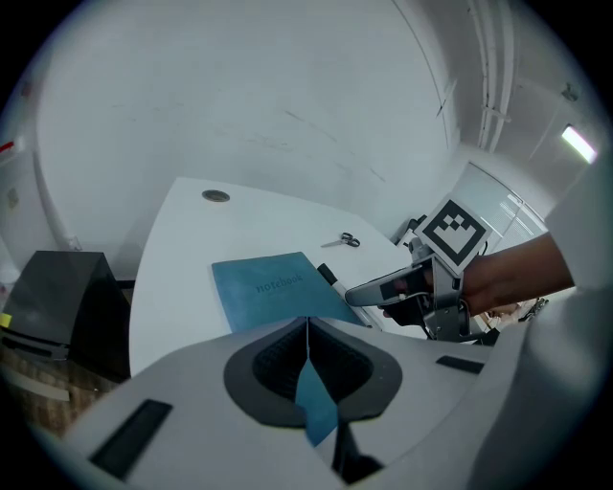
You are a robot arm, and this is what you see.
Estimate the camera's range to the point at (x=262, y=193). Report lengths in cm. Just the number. 45.0
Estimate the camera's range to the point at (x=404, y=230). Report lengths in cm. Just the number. 214.6
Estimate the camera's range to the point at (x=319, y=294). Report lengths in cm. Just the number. 19.6
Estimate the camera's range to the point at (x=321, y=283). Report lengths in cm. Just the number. 21.5
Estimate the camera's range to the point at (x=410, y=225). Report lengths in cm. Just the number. 196.5
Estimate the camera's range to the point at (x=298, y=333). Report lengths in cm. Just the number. 9.4
